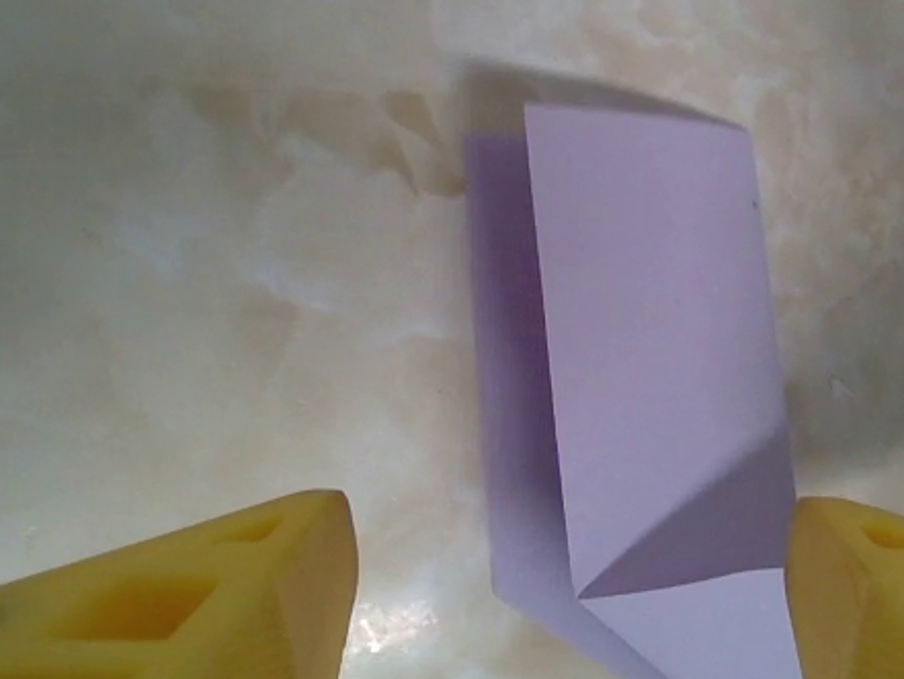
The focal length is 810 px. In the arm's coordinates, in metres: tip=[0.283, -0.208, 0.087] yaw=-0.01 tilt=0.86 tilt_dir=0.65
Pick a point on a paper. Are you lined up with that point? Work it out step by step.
Paper: pixel (630, 376)
Going straight down, the gripper lands at: (302, 435)
Gap right in the picture ≈ 0.063 m
Gap up in the picture ≈ 0.009 m
Picture right, in the arm's axes = (cos(yaw), sin(yaw)) = (cos(-0.01), sin(-0.01)) = (1.000, -0.010)
Picture up, in the arm's axes = (-sin(yaw), cos(yaw)) = (0.010, 1.000)
Move = gap right · picture right + gap up · picture up = 0.063 · (1.000, -0.010) + 0.009 · (0.010, 1.000) = (0.063, 0.008) m
Goal = tip + move = (0.283, -0.208) + (0.063, 0.008) = (0.346, -0.200) m
Length of the move = √(0.063² + 0.008²) = 0.064 m
Lined up (within 0.02 m)? 0.064 ≥ 0.02, so no
